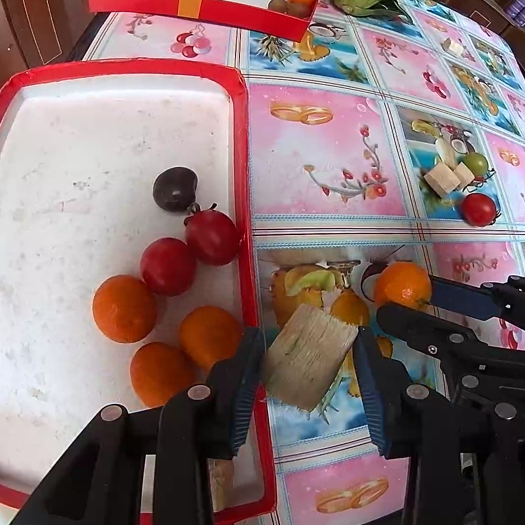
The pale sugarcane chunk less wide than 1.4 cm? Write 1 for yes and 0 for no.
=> 0
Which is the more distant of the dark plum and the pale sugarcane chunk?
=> The dark plum
